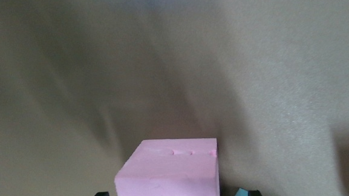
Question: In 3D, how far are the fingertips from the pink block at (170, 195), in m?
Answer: 0.032 m

